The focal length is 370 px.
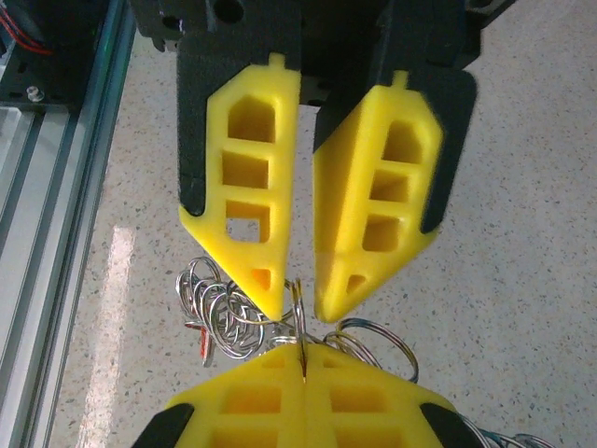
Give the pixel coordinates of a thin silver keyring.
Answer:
[297, 301]

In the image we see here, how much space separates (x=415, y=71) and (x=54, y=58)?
0.395 m

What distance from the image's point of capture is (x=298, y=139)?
1.179ft

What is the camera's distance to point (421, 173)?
8.8 centimetres

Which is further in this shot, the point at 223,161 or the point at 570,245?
the point at 570,245

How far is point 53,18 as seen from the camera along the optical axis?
32.9 centimetres

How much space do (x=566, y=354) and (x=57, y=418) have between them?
1.261 feet

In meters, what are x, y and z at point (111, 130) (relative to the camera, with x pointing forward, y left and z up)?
(0.338, 0.176, 0.091)

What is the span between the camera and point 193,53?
0.240ft

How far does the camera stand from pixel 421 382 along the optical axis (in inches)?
10.82

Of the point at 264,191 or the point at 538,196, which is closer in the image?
the point at 264,191

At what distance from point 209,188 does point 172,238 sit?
0.769 ft

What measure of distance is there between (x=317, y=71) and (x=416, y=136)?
4.5cm

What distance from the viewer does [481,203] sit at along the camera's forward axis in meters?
0.354

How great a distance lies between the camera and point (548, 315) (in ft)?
1.019

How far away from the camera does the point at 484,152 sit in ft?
1.251

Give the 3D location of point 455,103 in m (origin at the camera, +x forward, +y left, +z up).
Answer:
(0.085, -0.036, 0.029)
